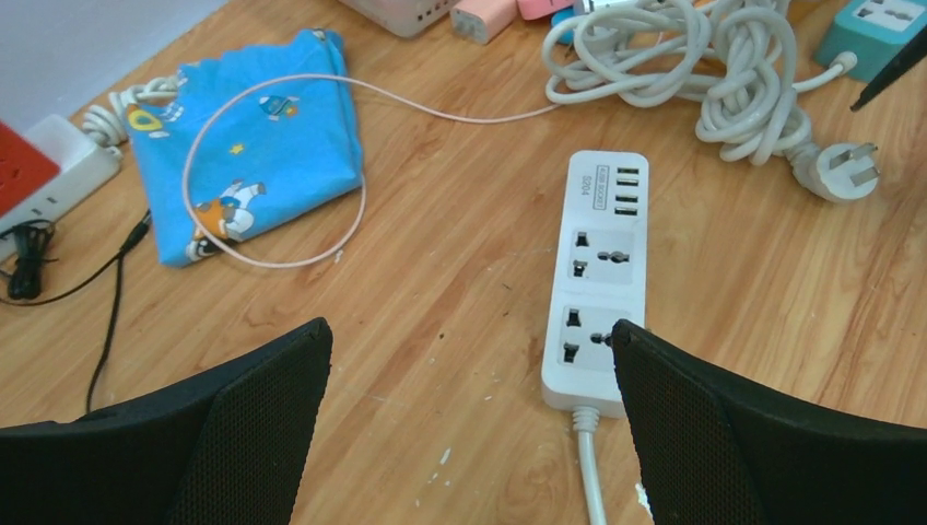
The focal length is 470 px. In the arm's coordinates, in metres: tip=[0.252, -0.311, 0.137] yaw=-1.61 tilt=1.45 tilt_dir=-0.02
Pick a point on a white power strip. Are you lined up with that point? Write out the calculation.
White power strip: at (600, 278)
Going straight down, the gripper lands at: (508, 427)
Error right in the image ≈ 0.055 m
Error up in the image ≈ 0.070 m
Image right, in the arm's axes = (cos(yaw), sin(yaw)) = (cos(-1.61), sin(-1.61)) = (-0.039, -0.999)
Image up, in the arm's axes = (-sin(yaw), cos(yaw)) = (0.999, -0.039)
Move = error right * image right + error up * image up = 0.055 * (-0.039, -0.999) + 0.070 * (0.999, -0.039) = (0.068, -0.058) m
New position = tip + move = (0.252, -0.311) + (0.068, -0.058) = (0.320, -0.369) m
Length of the move = sqrt(0.068^2 + (-0.058)^2) = 0.089 m
Lined up (within 0.02 m)? 0.089 >= 0.02, so no
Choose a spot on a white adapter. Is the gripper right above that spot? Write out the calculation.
White adapter: at (87, 163)
Going straight down, the gripper lands at: (508, 427)
Error right in the image ≈ -0.332 m
Error up in the image ≈ 0.204 m
Image right, in the arm's axes = (cos(yaw), sin(yaw)) = (cos(-1.61), sin(-1.61)) = (-0.039, -0.999)
Image up, in the arm's axes = (-sin(yaw), cos(yaw)) = (0.999, -0.039)
Move = error right * image right + error up * image up = -0.332 * (-0.039, -0.999) + 0.204 * (0.999, -0.039) = (0.217, 0.324) m
New position = tip + move = (0.252, -0.311) + (0.217, 0.324) = (0.469, 0.013) m
Length of the move = sqrt(0.217^2 + 0.324^2) = 0.390 m
Lined up (within 0.02 m)? 0.390 >= 0.02, so no
